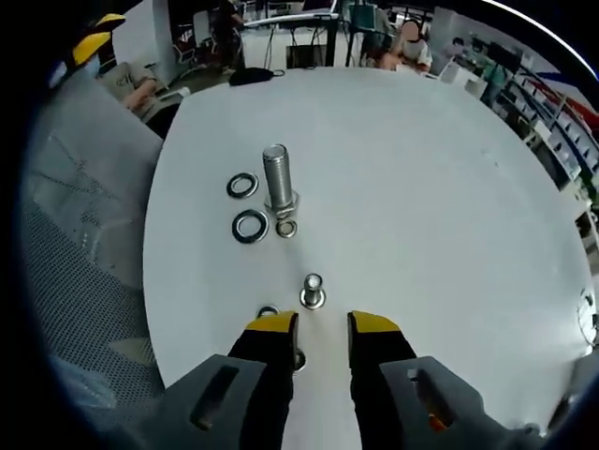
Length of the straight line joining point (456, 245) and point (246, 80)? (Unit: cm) A string stretched from point (456, 245) to point (246, 80) would measure 52.0 centimetres.
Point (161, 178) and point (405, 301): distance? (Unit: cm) The direct distance between point (161, 178) and point (405, 301) works out to 33.1 centimetres.
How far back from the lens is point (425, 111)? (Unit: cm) The estimated depth of point (425, 111) from the camera is 33.5 centimetres.
